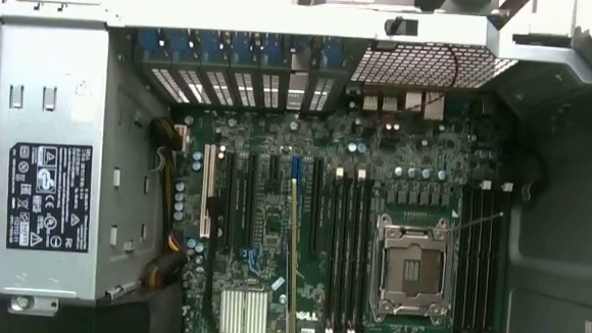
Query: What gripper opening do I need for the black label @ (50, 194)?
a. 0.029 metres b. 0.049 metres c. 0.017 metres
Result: b
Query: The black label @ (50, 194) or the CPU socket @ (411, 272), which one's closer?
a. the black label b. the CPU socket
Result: a
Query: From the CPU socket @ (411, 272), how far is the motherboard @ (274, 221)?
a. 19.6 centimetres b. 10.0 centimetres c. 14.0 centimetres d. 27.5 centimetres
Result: c
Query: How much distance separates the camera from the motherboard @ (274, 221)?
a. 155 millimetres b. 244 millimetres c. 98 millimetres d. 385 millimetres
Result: d
